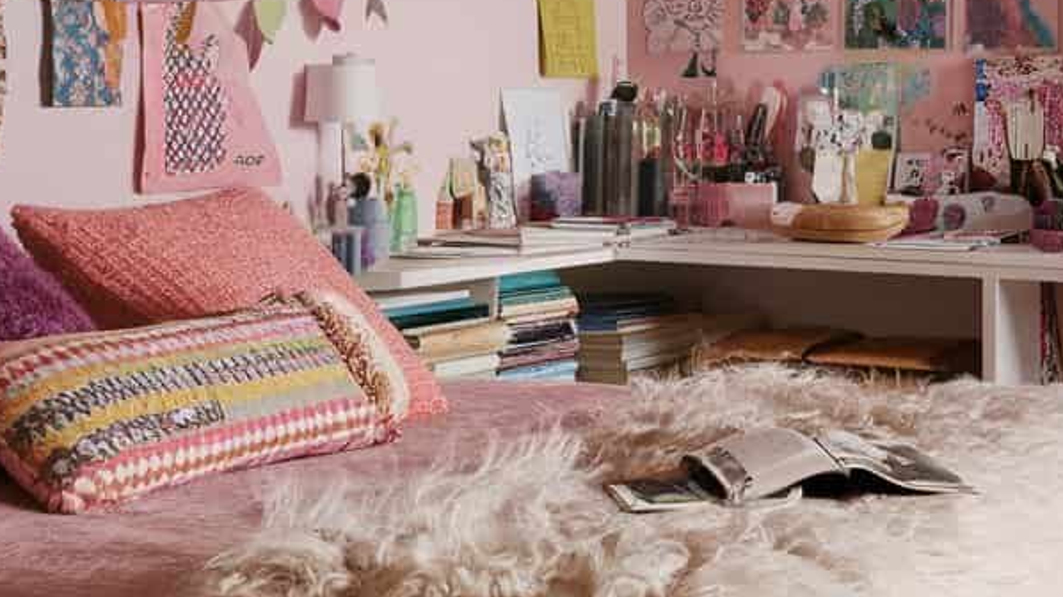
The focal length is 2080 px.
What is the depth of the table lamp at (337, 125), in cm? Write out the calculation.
Edges: (342, 53), (342, 223)
Actual span ≈ 33.6 cm
Span in the image = 223 - 53 = 170 px
Distance from the camera = focal length × actual span / span in the image = 2080 × 33.6 / 170 = 411.1 cm
